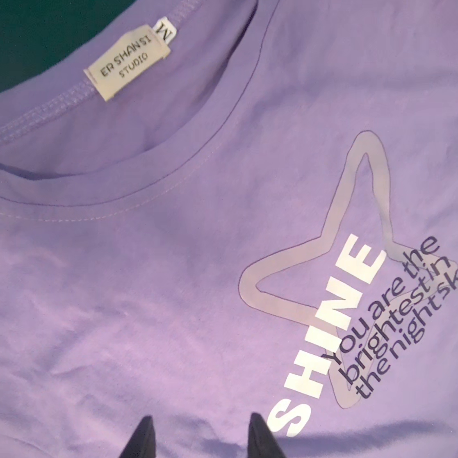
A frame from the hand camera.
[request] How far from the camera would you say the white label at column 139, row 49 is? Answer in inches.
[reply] Approx. 5.4in
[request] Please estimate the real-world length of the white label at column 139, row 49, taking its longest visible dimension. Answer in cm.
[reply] Approx. 4.0cm
